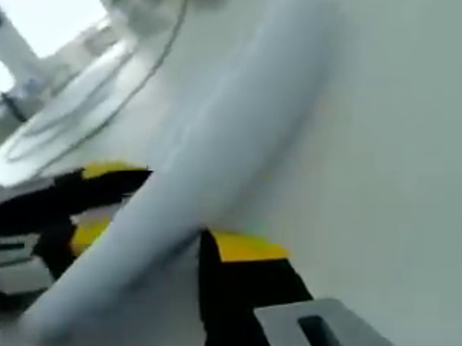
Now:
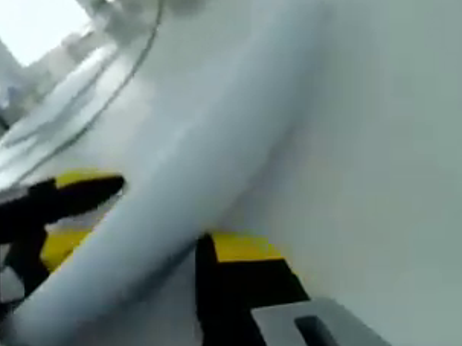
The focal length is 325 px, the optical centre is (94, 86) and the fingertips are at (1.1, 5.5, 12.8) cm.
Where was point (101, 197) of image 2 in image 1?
[126, 189]
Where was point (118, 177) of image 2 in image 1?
[146, 170]
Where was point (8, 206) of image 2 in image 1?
[35, 194]
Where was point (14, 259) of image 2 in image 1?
[42, 249]
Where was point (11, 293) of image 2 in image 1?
[36, 282]
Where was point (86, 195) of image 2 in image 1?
[114, 187]
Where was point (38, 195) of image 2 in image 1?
[64, 186]
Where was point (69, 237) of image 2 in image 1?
[93, 227]
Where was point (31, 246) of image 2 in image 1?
[61, 232]
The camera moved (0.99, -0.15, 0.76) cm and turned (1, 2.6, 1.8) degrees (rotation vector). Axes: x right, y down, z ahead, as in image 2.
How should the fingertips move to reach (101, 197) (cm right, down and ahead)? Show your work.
Same point in image 1: (126, 189)
Lens distortion: small
With the camera's turn undone = (126, 189) rotated by (-1, -2.6, -1.8) degrees = (115, 194)
Shift in x = 115 − 101 = 14 px
Pixels from centre = 115 − 94 = 21 px
Depth = (focal length × move right − pixels from centre × move ahead) / shift = (325 × 0.99 − 21 × 0.76) / 14 = (321.75 − 15.96) / 14 = 305.79 / 14 = 21.8 cm
Right of the camera ≈ 0.5 cm
Down from the camera ≈ 7.8 cm
From the fingertips = (right, down, depth) − fingertips = (0.5, 7.8, 21.8) − (1.1, 5.5, 12.8) = (-0.6, 2.3, 9.0) cm
Is that point where the fingertips would close? no
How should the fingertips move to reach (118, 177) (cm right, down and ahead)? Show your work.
Same point in image 1: (146, 170)
Lens distortion: too large to triangulate
Depth ≈ 22.7 cm
Right of the camera ≈ 1.7 cm
Down from the camera ≈ 6.6 cm
From the fingertips = (right, down, depth) − fingertips = (1.7, 6.6, 22.7) − (1.1, 5.5, 12.8) = (0.6, 1.1, 9.9) cm
Is that point where the fingertips would close? no
